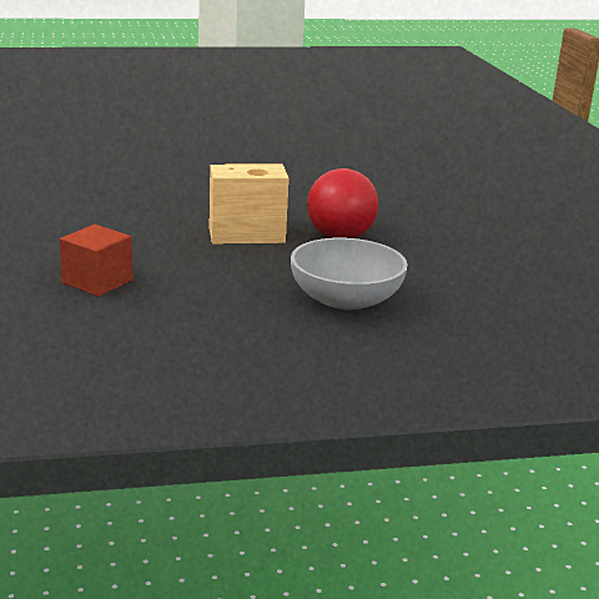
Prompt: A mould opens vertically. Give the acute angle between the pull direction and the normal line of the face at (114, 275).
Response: 90 deg

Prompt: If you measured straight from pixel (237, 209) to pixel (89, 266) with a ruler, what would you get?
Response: 6.7 inches

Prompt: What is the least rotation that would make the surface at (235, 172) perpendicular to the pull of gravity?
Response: 1 deg

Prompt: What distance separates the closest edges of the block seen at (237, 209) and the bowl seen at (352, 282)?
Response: 3.3 inches

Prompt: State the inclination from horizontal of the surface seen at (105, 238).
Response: 2 deg

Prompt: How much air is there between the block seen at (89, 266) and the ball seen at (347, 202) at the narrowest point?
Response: 7.3 inches

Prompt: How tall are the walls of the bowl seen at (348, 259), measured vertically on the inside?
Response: 1.2 inches

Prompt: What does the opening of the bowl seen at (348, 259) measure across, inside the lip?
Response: 3.5 inches

